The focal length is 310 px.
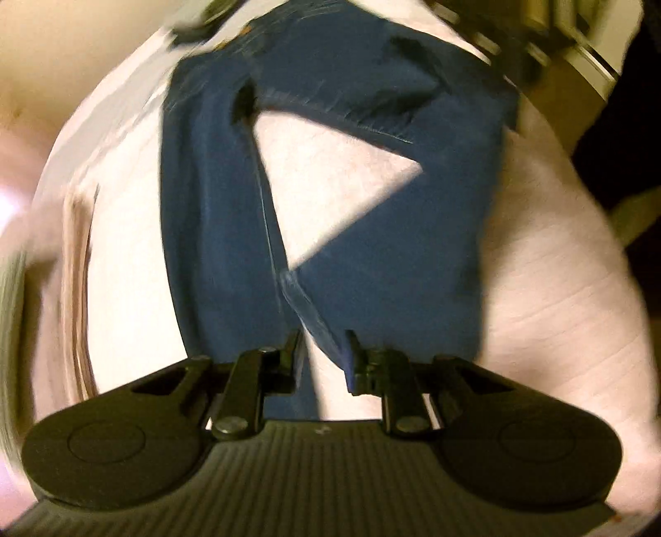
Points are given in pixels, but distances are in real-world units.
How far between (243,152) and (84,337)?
0.452 metres

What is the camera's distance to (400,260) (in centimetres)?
25.9

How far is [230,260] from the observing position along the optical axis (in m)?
0.347

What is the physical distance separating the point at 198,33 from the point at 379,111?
61.6 cm

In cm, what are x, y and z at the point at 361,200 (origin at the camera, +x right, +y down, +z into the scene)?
(3.5, -7.8, 30.5)

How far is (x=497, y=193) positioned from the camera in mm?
259

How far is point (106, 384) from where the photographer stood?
411 millimetres

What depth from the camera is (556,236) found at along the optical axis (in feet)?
0.761

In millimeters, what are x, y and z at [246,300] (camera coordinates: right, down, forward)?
(-87, 26, 330)

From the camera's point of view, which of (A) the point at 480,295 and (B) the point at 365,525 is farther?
(A) the point at 480,295

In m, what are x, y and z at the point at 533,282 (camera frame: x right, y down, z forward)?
(0.187, 0.005, 0.233)

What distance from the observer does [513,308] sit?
0.775 ft

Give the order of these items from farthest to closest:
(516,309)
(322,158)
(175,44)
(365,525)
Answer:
(175,44)
(322,158)
(516,309)
(365,525)

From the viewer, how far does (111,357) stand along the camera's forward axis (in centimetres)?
41.9

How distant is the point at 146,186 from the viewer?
1.582ft

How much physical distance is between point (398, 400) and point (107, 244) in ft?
2.066

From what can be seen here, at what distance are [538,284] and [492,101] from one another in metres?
0.206

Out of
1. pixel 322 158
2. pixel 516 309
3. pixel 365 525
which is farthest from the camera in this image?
pixel 322 158

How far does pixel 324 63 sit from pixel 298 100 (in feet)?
0.244

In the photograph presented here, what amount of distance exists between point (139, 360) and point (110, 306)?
137mm

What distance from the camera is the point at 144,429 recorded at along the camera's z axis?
57mm

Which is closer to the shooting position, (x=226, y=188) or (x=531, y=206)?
(x=531, y=206)

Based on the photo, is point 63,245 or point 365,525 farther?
point 63,245
